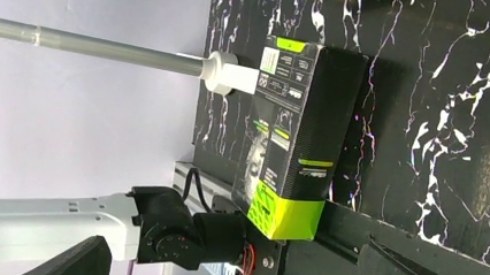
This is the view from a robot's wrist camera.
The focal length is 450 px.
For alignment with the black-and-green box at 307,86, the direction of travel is right.
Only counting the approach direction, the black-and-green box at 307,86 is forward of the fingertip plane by 9 in.
